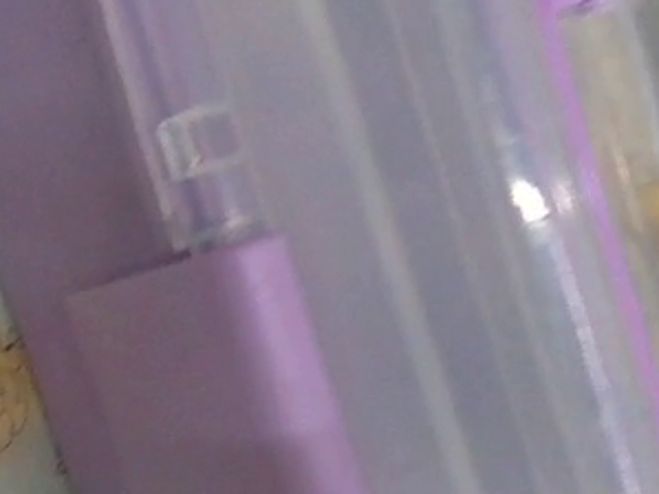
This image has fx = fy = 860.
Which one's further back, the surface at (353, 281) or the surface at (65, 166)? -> The surface at (65, 166), it's more distant.
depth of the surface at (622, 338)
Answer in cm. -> Approximately 13.9 cm.
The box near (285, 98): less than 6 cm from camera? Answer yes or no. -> no
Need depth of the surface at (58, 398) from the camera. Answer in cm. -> Roughly 18.6 cm.
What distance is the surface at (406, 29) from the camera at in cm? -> The camera is 12.8 cm from the surface at (406, 29).
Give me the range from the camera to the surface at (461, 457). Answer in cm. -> Estimated at 13.2 cm.
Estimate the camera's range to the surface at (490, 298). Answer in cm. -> It's roughly 13.0 cm from the lens.
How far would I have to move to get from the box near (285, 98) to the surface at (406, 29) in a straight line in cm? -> About 2.1 cm.
